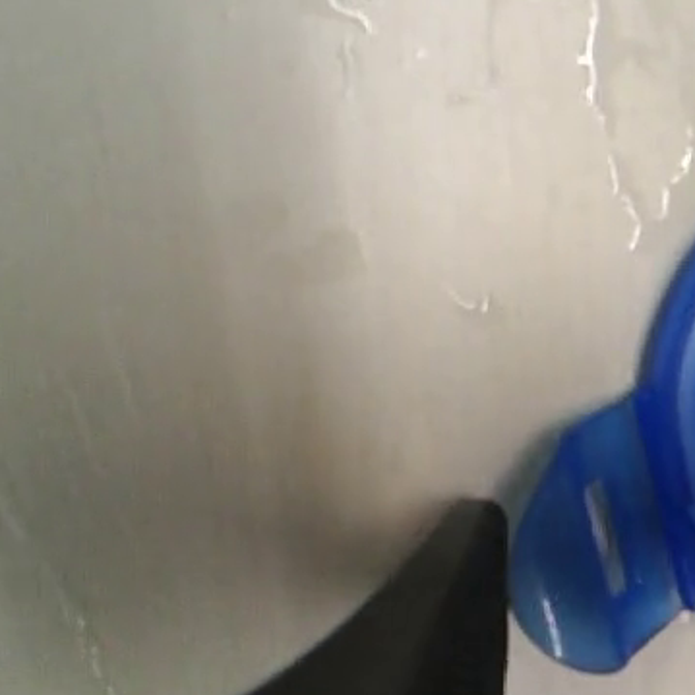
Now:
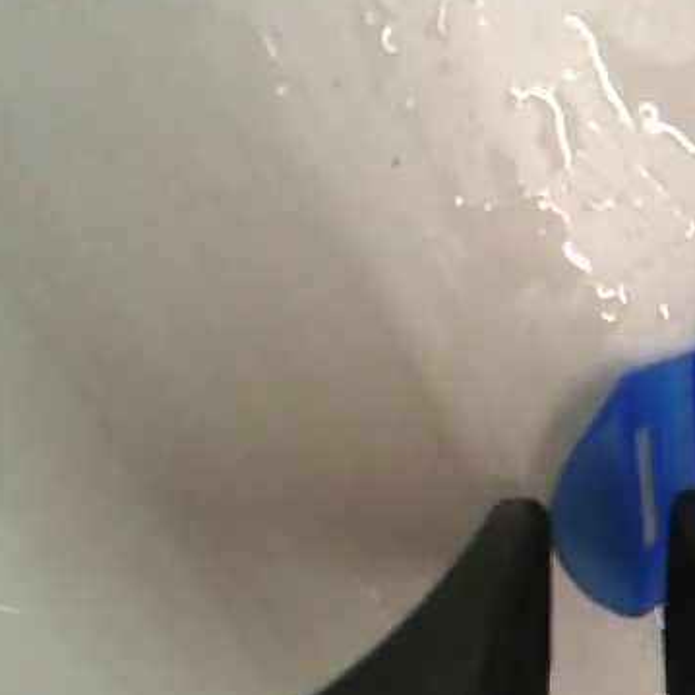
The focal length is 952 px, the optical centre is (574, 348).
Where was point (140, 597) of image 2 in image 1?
[298, 320]
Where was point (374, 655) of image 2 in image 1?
on the gripper
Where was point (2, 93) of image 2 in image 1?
out of view
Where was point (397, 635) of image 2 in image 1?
on the gripper
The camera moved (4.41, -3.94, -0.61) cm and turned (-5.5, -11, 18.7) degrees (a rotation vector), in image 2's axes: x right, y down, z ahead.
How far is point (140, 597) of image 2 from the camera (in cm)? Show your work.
Same point in image 1: (298, 320)
Lens distortion: small
Without the rotation = (298, 320) rotated by (5.5, 11, -18.7) degrees = (475, 290)
Disparity in x = 475 − 140 = 335 px
Pixels from centre = 475 − 574 = -99 px
Depth = (focal length × move right − pixels from centre × move ahead) ÷ disparity = (952 × 4.41 − (-99) × (-0.61)) ÷ 335 = (4198.32 − 60.39) ÷ 335 = 4137.93 ÷ 335 = 12.4 cm
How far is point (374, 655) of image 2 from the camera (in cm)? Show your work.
Same point in image 1: it moves with the camera, so can't triangulate
Depth by eye ≈ 7.9 cm
